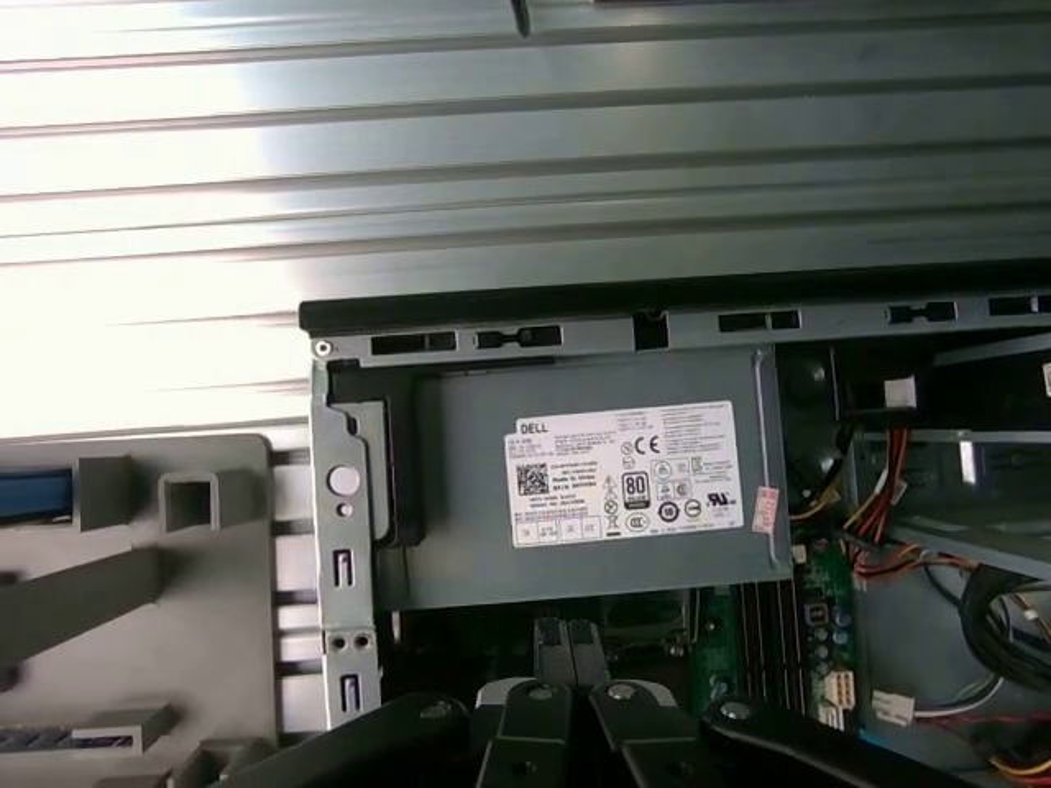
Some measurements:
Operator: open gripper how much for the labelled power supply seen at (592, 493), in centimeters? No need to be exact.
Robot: 9 centimeters
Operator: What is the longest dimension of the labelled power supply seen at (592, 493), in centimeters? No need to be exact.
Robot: 14 centimeters
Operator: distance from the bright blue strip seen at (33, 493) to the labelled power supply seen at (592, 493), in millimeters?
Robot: 267 millimeters
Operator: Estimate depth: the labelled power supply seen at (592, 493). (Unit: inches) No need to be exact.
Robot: 8 inches
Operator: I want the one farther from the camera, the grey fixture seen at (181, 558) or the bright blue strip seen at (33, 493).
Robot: the grey fixture
